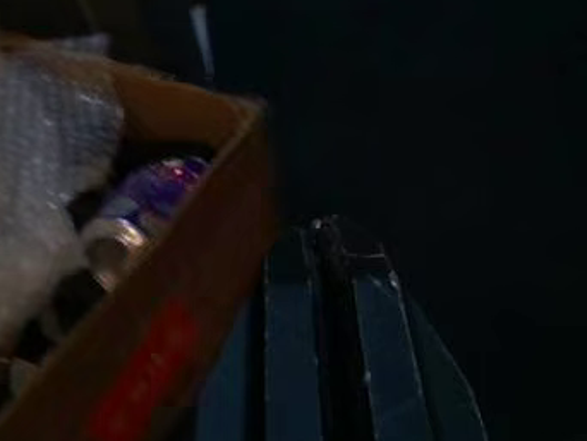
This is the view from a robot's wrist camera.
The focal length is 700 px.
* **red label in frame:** YES.
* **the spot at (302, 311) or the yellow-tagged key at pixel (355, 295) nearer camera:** Not in the image.
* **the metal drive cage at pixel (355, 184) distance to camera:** Not visible.
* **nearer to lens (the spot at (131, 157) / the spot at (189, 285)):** The spot at (189, 285).
